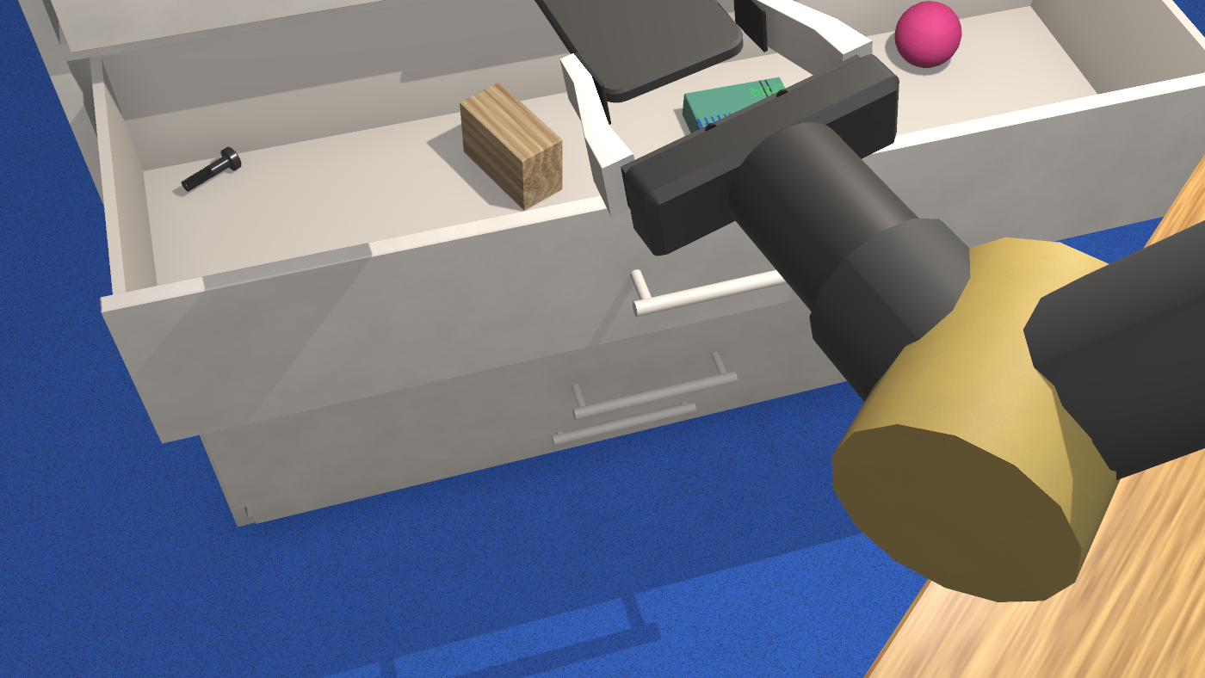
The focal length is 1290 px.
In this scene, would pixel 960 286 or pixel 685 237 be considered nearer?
pixel 960 286

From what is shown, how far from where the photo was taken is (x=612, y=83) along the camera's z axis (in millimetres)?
567

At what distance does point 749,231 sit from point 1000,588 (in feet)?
0.549

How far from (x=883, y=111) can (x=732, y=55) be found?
8.0 cm

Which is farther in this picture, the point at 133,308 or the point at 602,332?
the point at 602,332

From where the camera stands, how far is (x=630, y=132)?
108.2cm

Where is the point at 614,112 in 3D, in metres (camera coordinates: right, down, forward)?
(0.010, -0.193, 1.095)

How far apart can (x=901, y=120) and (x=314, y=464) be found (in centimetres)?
61.8

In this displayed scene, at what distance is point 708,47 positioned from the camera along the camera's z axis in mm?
572

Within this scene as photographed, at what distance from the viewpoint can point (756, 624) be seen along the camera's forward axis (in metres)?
1.374

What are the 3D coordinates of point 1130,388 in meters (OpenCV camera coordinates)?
(0.159, 0.015, 0.388)

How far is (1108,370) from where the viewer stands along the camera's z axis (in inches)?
15.38

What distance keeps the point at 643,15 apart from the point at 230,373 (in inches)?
16.07

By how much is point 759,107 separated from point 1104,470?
0.667ft

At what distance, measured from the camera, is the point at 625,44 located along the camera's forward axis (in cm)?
58.2

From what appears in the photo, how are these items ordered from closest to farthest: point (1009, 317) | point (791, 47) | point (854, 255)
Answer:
point (1009, 317), point (854, 255), point (791, 47)

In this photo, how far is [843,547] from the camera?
1432mm

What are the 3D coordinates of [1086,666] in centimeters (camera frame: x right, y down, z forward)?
(21.0, 14.2, 55.8)

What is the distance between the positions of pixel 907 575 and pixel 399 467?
0.570m

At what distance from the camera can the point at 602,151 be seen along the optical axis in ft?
1.733

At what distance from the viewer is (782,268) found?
0.495 metres

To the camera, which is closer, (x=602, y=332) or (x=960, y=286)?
(x=960, y=286)

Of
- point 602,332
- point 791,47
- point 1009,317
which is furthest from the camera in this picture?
point 602,332
